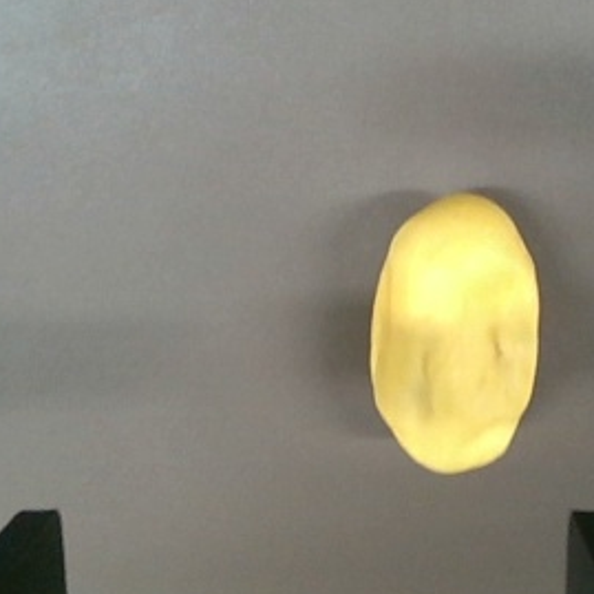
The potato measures 53 mm across.
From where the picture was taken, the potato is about 261 mm away.
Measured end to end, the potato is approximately 88 mm.
